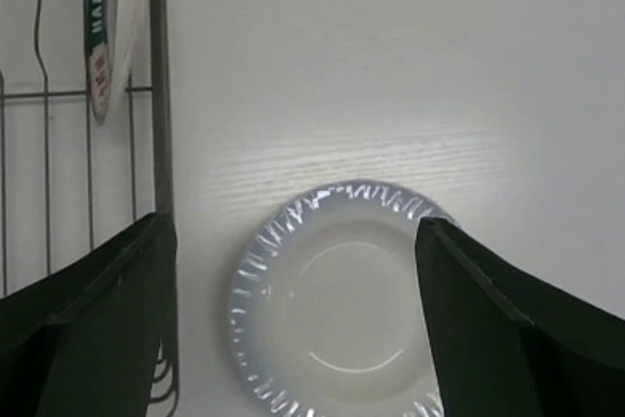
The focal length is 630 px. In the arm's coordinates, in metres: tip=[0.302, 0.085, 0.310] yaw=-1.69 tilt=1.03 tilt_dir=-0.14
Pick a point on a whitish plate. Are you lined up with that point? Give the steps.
Whitish plate: pixel (337, 315)
Spot straight below the gripper: (275, 239)
Offset right in the image ~ 0.045 m
Offset up in the image ~ -0.055 m
Image right, in the arm's axes = (cos(yaw), sin(yaw)) = (cos(-1.69), sin(-1.69)) = (-0.119, -0.993)
Image up, in the arm's axes = (-sin(yaw), cos(yaw)) = (0.993, -0.119)
Move = offset right * image right + offset up * image up = 0.045 * (-0.119, -0.993) + (-0.055) * (0.993, -0.119) = (-0.060, -0.038) m
Goal = tip + move = (0.302, 0.085) + (-0.060, -0.038) = (0.242, 0.047) m
Distance to move = sqrt((-0.060)**2 + (-0.038)**2) = 0.071 m
Lined up (within 0.02 m)? 0.071 >= 0.02, so no
